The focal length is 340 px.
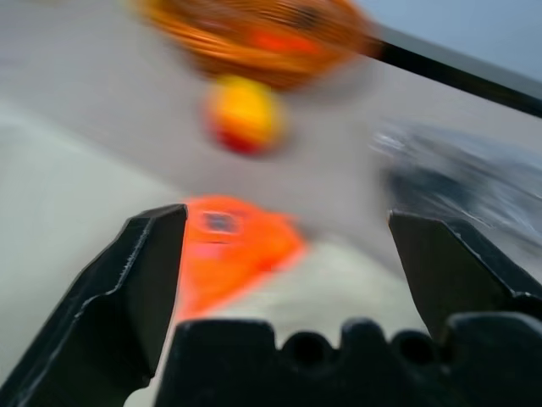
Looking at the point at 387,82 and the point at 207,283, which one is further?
the point at 387,82

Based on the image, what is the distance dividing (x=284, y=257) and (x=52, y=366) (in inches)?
7.18

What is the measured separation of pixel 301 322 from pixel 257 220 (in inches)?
2.96

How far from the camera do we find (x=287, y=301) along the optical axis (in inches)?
8.14

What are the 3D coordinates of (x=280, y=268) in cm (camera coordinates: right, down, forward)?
(0.9, 4.3, 22.0)

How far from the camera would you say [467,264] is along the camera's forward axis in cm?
7.0

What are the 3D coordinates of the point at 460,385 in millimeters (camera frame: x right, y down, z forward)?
(26, 25, 45)

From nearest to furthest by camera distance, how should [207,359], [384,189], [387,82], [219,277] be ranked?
[207,359], [219,277], [384,189], [387,82]

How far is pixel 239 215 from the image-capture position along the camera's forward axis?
0.23 metres

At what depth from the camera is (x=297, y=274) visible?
21.9 centimetres

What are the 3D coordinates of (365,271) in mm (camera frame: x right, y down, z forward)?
(69, 49, 234)

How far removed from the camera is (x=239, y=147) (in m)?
0.31

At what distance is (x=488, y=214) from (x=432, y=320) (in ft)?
0.77

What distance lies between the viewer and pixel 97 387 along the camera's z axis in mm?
61

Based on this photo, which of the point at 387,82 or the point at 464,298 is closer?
the point at 464,298

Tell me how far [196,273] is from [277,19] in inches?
16.46

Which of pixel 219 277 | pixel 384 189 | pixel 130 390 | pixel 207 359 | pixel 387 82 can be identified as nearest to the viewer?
pixel 207 359

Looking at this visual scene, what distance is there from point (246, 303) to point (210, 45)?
252 mm

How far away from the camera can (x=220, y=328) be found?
5.3cm

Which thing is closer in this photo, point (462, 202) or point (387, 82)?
point (462, 202)

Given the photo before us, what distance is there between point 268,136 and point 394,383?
10.84 inches

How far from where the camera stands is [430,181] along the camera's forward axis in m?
0.29

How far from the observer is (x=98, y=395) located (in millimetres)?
61
